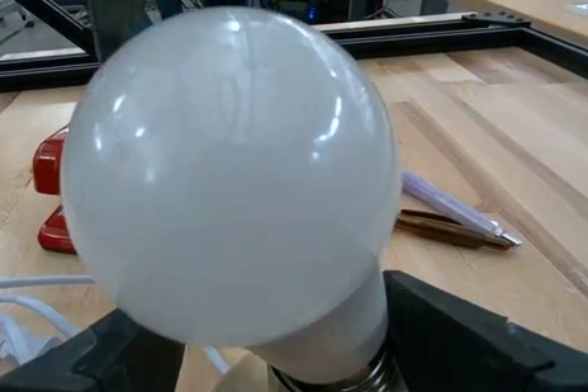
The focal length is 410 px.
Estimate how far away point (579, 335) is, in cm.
18.9
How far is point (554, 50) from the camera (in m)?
0.461
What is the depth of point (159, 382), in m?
0.082
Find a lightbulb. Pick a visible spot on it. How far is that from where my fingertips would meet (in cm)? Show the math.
Where the fingertips would meet: at (287, 300), depth ≈ 10.9 cm
Lightbulb: at (235, 176), depth ≈ 5.4 cm
Forward = object depth − fingertip depth = 5.4 − 10.9 = -5.5 cm
Right of the fingertips ≈ -1.2 cm
Down from the fingertips ≈ -2.5 cm
Distance = √(forward² + right² + down²) = √((-5.5)² + (-1.2)² + (-2.5)²) = 6.2 cm
